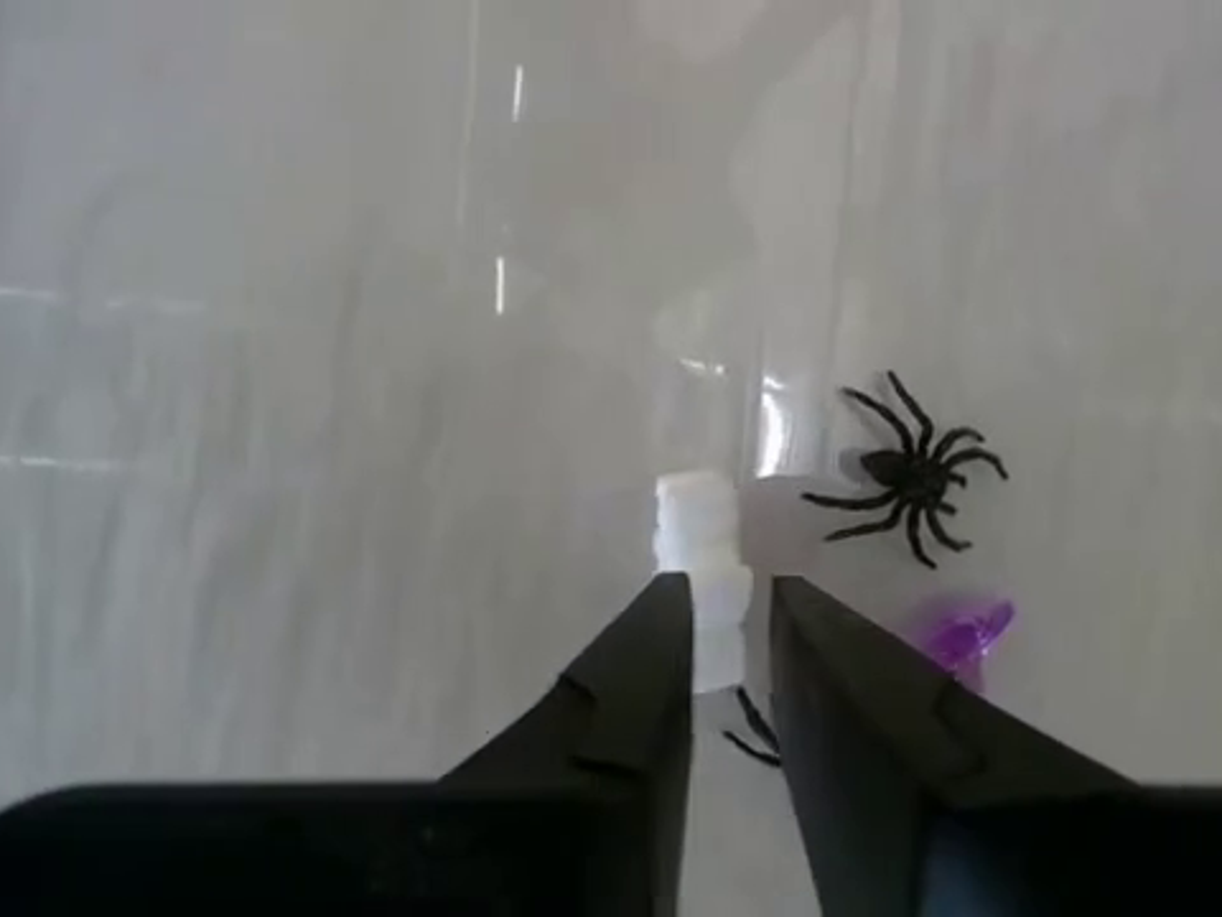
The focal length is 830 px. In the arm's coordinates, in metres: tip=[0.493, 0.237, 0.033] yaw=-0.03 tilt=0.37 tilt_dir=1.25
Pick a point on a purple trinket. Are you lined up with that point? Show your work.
Purple trinket: pixel (971, 632)
Going straight down, the gripper lands at: (704, 583)
Offset right in the picture: about 0.047 m
Offset up in the picture: about -0.010 m
Picture right, in the arm's axes = (cos(yaw), sin(yaw)) = (cos(-0.03), sin(-0.03)) = (1.000, -0.030)
Picture up, in the arm's axes = (-sin(yaw), cos(yaw)) = (0.030, 1.000)
Move = offset right * picture right + offset up * picture up = 0.047 * (1.000, -0.030) + (-0.010) * (0.030, 1.000) = (0.047, -0.011) m
New position = tip + move = (0.493, 0.237) + (0.047, -0.011) = (0.540, 0.226) m
Distance to move = sqrt(0.047^2 + (-0.011)^2) = 0.048 m
Lined up (within 0.02 m)? 0.048 >= 0.02, so no
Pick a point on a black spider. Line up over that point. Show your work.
Black spider: pixel (912, 477)
Going straight down, the gripper lands at: (704, 583)
Offset right in the picture: about 0.036 m
Offset up in the picture: about 0.017 m
Picture right, in the arm's axes = (cos(yaw), sin(yaw)) = (cos(-0.03), sin(-0.03)) = (1.000, -0.030)
Picture up, in the arm's axes = (-sin(yaw), cos(yaw)) = (0.030, 1.000)
Move = offset right * picture right + offset up * picture up = 0.036 * (1.000, -0.030) + 0.017 * (0.030, 1.000) = (0.037, 0.016) m
New position = tip + move = (0.493, 0.237) + (0.037, 0.016) = (0.530, 0.253) m
Distance to move = sqrt(0.037^2 + 0.016^2) = 0.040 m
Lined up before the move (within 0.02 m)? 0.040 >= 0.02, so no
